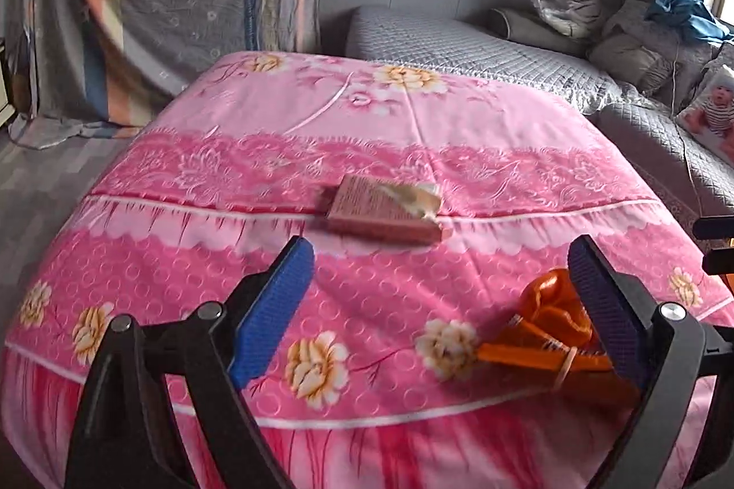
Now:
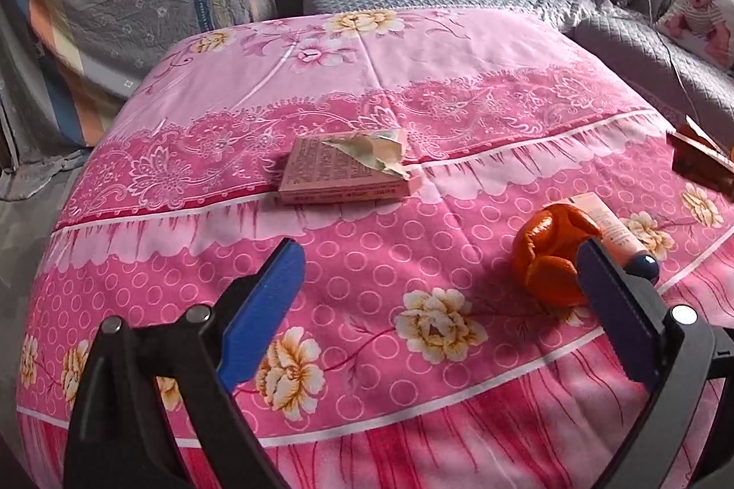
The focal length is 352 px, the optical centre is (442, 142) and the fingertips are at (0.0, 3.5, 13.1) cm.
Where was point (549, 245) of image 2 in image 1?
[552, 299]
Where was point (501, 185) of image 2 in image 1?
[516, 247]
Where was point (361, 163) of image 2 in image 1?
[404, 208]
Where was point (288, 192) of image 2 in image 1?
[336, 219]
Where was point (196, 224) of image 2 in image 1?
[242, 228]
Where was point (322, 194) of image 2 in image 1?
[365, 227]
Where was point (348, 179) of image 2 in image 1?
[391, 219]
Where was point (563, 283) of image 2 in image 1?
[561, 329]
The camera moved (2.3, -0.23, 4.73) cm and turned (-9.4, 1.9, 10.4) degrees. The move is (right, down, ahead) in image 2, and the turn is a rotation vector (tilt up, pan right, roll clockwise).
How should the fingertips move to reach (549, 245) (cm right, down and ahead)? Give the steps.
In image 1: (552, 299)
Lens distortion: too large to triangulate
Estimated depth: about 20.1 cm
Right of the camera: about 6.5 cm
Down from the camera: about 6.3 cm
From the fingertips = (right, down, depth) - fingertips = (6.5, 6.3, 20.1) - (0.0, 3.5, 13.1) = (6.5, 2.8, 7.0) cm
Would closing now pinch that exact spot? no
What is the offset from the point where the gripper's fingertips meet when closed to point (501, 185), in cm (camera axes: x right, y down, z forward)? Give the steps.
In image 1: (516, 247)
Lens distortion: too large to triangulate
Estimated depth: about 28.0 cm
Right of the camera = (x - centre x) * depth / focal length = (501 - 442) * 28.0 / 352 = 4.7 cm
Down from the camera = (y - centre y) * depth / focal length = (185 - 142) * 28.0 / 352 = 3.4 cm
From the fingertips = (right, down, depth) - fingertips = (4.7, 3.4, 28.0) - (0.0, 3.5, 13.1) = (4.7, -0.1, 14.9) cm
Would closing now pinch that exact spot? no
